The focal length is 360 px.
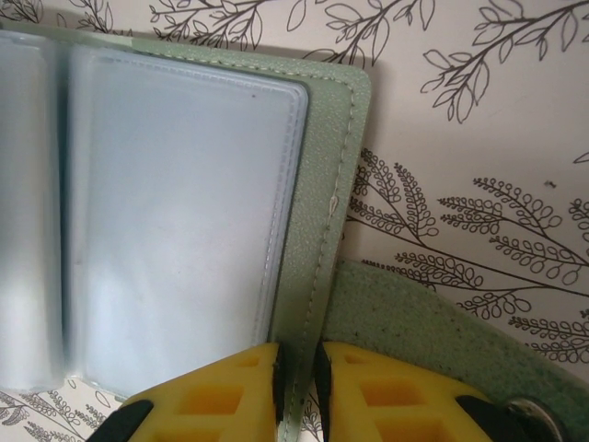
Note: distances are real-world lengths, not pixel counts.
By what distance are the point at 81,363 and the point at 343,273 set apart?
0.296 feet

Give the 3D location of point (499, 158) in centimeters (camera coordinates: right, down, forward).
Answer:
(4.1, -1.2, 7.2)

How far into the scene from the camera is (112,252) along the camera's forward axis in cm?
9.8

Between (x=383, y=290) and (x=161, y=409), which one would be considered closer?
(x=161, y=409)

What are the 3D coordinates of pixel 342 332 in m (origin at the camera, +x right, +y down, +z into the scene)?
(0.011, 0.027, 0.087)

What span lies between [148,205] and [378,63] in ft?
0.212

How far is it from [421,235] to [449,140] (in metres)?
0.021

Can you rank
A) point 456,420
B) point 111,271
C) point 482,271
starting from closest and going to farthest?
point 456,420
point 482,271
point 111,271

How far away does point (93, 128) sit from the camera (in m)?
0.092

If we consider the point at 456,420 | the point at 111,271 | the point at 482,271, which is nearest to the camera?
the point at 456,420

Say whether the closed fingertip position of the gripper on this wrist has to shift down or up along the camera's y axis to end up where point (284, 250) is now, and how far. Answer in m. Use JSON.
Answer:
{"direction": "up", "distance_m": 0.029}

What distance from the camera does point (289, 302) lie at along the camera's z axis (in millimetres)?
88

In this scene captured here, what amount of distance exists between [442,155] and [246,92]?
0.044 metres

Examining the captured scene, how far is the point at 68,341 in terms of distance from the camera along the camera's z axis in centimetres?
11.1

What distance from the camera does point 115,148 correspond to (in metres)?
0.091

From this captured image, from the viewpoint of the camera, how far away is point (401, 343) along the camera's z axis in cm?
8.3

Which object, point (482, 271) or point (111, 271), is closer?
point (482, 271)

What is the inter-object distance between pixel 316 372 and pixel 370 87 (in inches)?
2.69

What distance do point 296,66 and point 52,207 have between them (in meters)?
0.075

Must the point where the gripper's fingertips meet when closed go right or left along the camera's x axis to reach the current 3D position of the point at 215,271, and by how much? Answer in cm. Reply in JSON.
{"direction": "left", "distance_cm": 2.2}

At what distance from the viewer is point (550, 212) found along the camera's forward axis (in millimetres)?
71

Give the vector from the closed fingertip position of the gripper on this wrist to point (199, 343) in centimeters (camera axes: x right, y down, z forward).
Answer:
(-2.8, -0.2, 0.4)

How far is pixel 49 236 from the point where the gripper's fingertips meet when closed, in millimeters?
76

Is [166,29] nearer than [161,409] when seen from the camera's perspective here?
No

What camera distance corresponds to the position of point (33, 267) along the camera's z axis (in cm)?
9.9

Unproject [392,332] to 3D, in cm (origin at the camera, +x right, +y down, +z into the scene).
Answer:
(2.2, 2.6, 8.3)

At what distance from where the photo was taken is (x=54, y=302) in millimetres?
104
